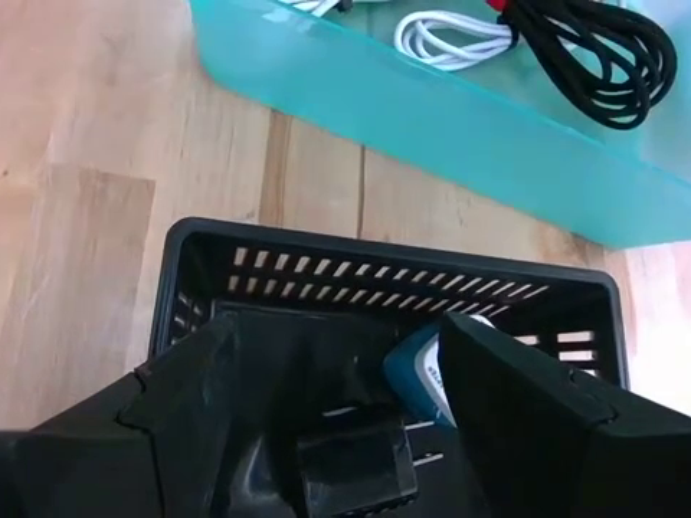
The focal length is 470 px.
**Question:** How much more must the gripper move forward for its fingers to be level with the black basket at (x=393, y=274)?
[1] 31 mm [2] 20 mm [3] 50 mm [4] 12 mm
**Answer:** [3] 50 mm

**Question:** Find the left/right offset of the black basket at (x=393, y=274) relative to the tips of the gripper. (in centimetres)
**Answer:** right 2.0 cm

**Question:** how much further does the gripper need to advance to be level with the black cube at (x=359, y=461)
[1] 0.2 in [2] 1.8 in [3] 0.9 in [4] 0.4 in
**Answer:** [3] 0.9 in

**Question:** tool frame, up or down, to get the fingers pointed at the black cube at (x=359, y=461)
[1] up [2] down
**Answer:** [2] down

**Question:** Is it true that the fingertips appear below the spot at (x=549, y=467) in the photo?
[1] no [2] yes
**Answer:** [1] no

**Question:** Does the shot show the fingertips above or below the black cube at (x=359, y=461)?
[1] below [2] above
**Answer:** [2] above

